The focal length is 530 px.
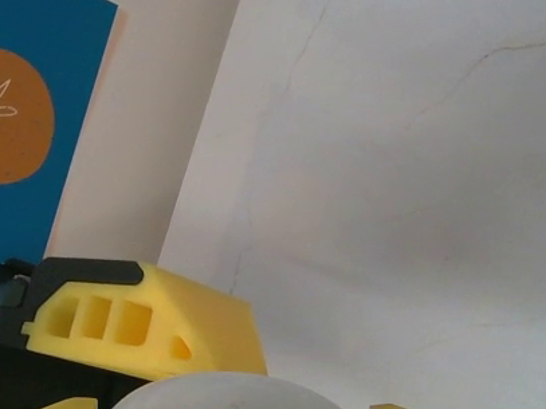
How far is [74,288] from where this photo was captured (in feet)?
0.43

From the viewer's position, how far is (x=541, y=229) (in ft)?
0.92

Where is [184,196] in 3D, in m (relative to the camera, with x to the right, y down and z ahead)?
(-0.112, -0.010, 0.658)

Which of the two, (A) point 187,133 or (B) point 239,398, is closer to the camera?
(B) point 239,398

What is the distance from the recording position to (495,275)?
292 mm

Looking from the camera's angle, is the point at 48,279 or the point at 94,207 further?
the point at 94,207

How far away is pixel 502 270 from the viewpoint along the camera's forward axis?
290 mm

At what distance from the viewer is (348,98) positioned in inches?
17.44

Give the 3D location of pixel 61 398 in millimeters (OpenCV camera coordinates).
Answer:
(-64, 59, 151)

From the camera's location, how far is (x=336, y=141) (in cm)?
43.9

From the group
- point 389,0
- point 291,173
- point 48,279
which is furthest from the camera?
point 291,173

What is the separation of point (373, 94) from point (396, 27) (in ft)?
0.18

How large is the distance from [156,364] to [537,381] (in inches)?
8.59

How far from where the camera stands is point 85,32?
65.7cm

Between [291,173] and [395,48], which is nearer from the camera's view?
[395,48]

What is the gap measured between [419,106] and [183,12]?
1.497 feet

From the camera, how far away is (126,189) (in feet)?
2.30

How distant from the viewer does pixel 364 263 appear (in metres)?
0.37

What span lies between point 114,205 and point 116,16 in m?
0.24

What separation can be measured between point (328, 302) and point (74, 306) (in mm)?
278

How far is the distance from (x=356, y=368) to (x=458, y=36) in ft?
0.76

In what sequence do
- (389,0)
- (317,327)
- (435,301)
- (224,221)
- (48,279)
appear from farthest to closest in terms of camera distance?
(224,221) → (389,0) → (317,327) → (435,301) → (48,279)

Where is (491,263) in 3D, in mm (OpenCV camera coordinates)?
(119, 33, 296)
